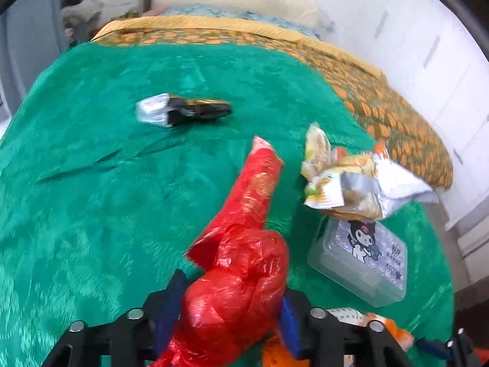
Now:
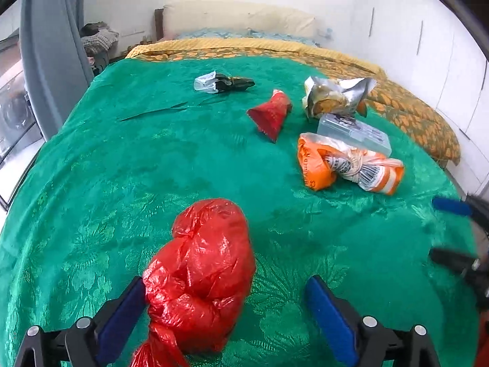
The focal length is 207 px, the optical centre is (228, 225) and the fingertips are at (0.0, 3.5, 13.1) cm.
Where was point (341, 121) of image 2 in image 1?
[356, 243]
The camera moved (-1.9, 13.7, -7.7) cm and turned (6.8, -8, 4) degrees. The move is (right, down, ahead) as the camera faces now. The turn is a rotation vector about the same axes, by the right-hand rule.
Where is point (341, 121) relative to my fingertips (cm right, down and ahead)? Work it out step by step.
Same point in image 1: (356, 243)
Lens distortion: too large to triangulate
Depth ≈ 18.7 cm
Right of the camera ≈ 12.8 cm
Down from the camera ≈ -11.8 cm
Offset = (right, down, depth) − fingertips = (12.8, -11.8, 18.7) − (0.0, 3.5, 13.1) = (12.8, -15.3, 5.6) cm
Between the fingers? no
